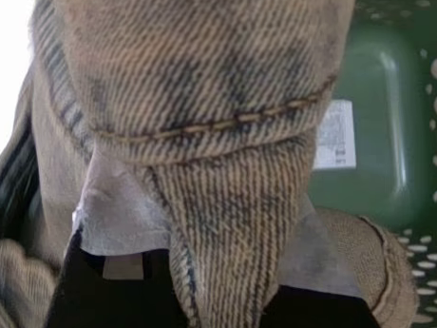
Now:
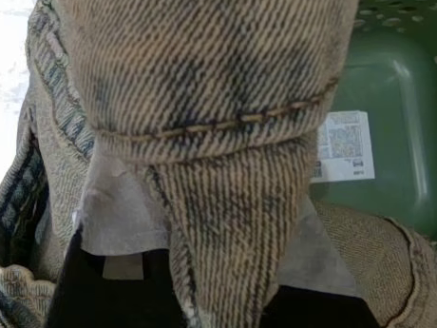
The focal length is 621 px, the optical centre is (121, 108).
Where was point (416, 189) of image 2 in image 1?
[395, 178]
